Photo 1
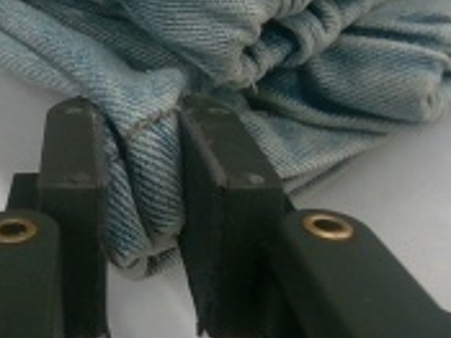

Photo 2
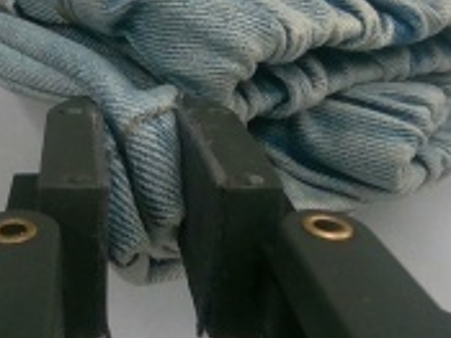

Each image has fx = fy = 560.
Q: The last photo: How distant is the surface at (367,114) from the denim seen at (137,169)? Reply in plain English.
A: Measured in 3D, the distance from the denim seen at (137,169) to the surface at (367,114) is 60 millimeters.
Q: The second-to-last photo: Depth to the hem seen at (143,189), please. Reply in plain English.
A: The camera is separated from the hem seen at (143,189) by 93 millimeters.
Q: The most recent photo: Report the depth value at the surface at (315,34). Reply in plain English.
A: The distance from the camera to the surface at (315,34) is 118 millimeters.
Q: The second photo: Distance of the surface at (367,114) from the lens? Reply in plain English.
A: The surface at (367,114) has a depth from the camera of 137 millimeters.
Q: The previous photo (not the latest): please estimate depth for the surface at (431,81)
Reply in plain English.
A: The surface at (431,81) lies at roughly 125 millimeters from the camera.
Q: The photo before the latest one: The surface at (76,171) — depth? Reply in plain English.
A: Relative to the camera, the surface at (76,171) sits at a depth of 76 millimeters.
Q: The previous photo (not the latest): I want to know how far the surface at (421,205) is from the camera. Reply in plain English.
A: The estimated depth of the surface at (421,205) from the camera is 153 millimeters.
